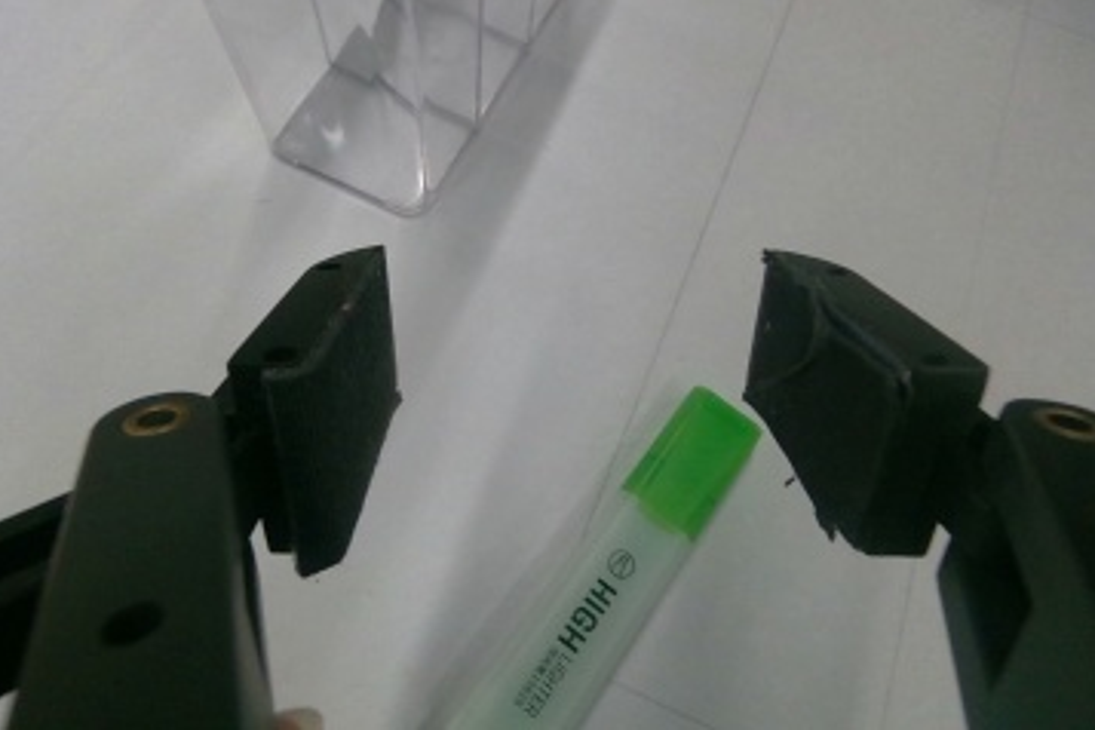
| the green cap length estimate | 4.0 centimetres |
| the green cap width | 2.3 centimetres |
| estimated 3D distance, the green cap at (685, 470) to the highlighter at (541, 685) | 6.7 centimetres |
